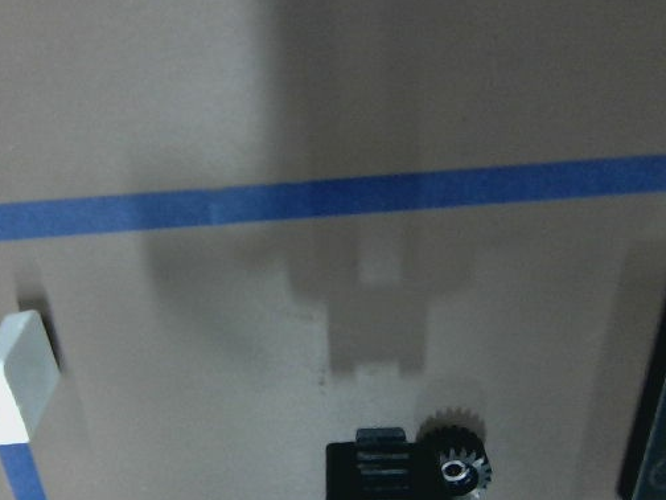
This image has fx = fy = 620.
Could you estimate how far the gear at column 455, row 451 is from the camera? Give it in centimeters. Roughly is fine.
18 centimeters
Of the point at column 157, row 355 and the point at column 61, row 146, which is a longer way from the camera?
The point at column 157, row 355
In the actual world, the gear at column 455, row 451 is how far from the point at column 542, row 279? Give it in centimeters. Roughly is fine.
6 centimeters
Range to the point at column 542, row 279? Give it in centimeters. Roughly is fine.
17 centimeters
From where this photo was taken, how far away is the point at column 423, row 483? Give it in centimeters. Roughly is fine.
13 centimeters
